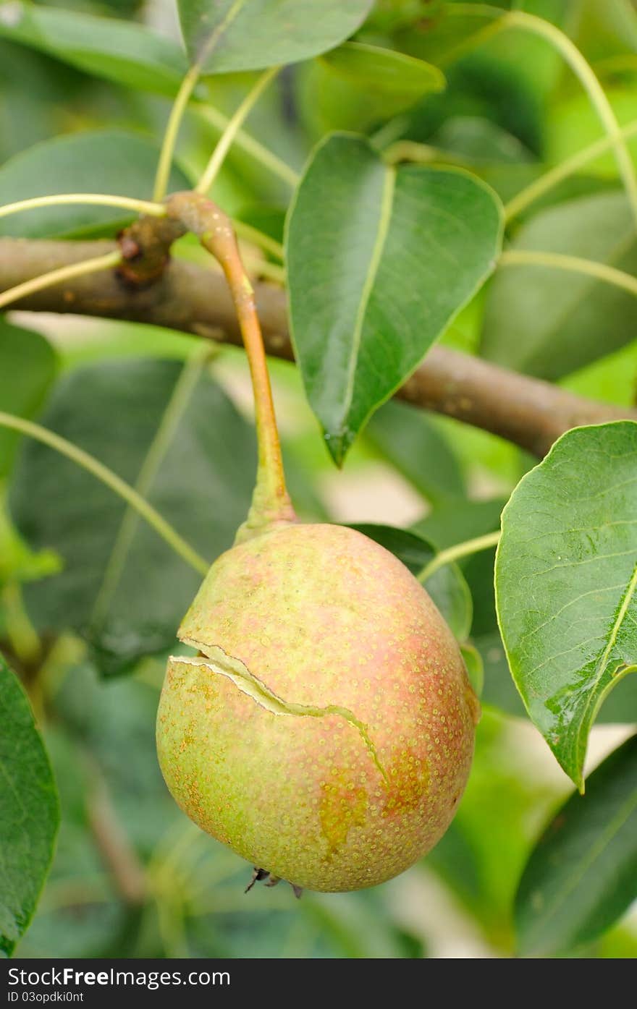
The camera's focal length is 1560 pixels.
Prompt: the pear near <308, 677> how wide
Response: roughly 5 cm

Prompt: Verify: width of the green leaf near <376, 273> > 2 cm?
Response: yep

Prompt: Going by actual dimensions, which is the bigger object here, the fruit stalk or the pear near <308, 677>?
Response: the pear

Prompt: Of the pear near <308, 677> and the green leaf near <376, 273>, which sits deeper in the scene?
Response: the green leaf

